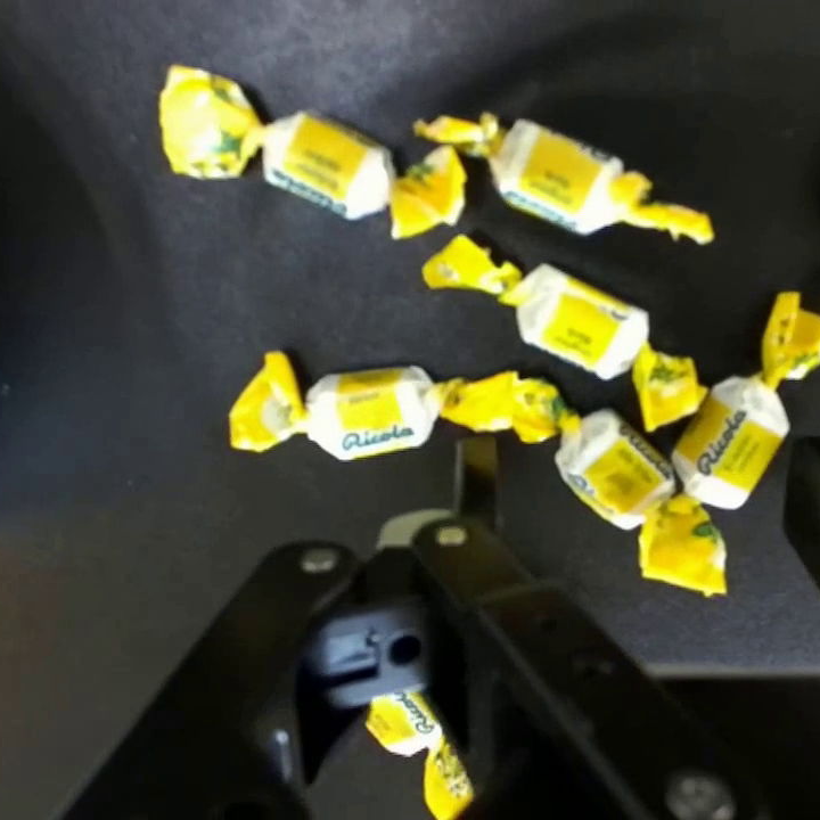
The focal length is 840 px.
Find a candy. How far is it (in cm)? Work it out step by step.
Position in the image: (563, 180)
Endpoints: (420, 121), (708, 242)
Size in pixels = √((708 - 420)² + (242 - 121)²) = 312 px
Physical size ≈ 5.6 cm
Depth = focal length · physical size / size in pixels = 840 · 5.6 / 312 = 15.1 cm
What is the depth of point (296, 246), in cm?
16.5
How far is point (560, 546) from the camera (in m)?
0.186
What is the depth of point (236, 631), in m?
0.100
